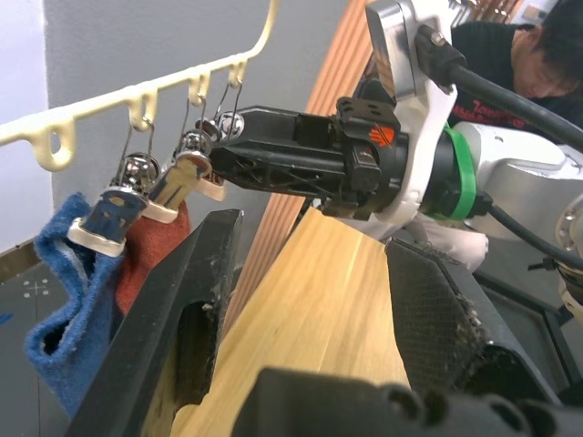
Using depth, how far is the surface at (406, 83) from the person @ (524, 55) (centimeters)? 94.5
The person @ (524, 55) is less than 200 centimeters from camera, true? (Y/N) Y.
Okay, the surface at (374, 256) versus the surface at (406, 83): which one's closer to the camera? surface at (406, 83)
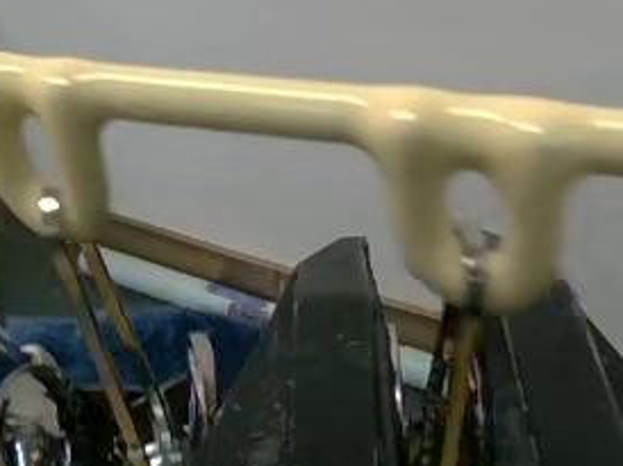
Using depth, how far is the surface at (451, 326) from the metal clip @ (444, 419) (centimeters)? 0.9
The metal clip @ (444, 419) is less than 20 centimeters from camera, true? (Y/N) Y.
